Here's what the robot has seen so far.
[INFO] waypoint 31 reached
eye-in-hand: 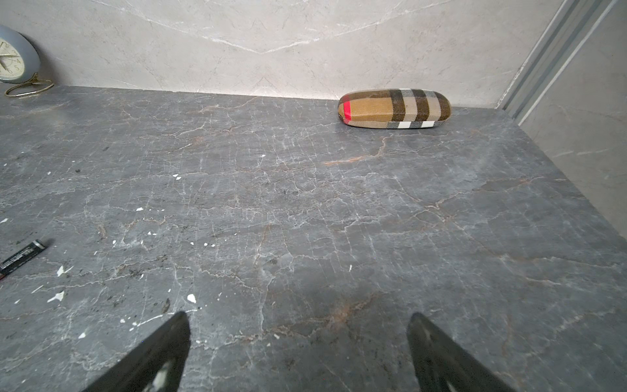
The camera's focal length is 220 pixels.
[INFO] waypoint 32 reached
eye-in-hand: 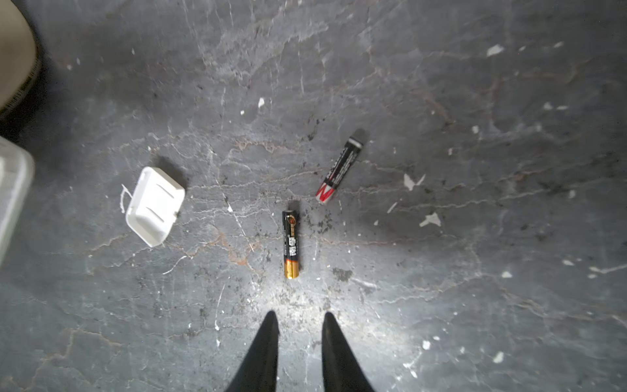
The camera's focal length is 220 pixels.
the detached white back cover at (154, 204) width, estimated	4.1 centimetres
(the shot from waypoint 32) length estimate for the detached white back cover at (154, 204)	5.8 centimetres
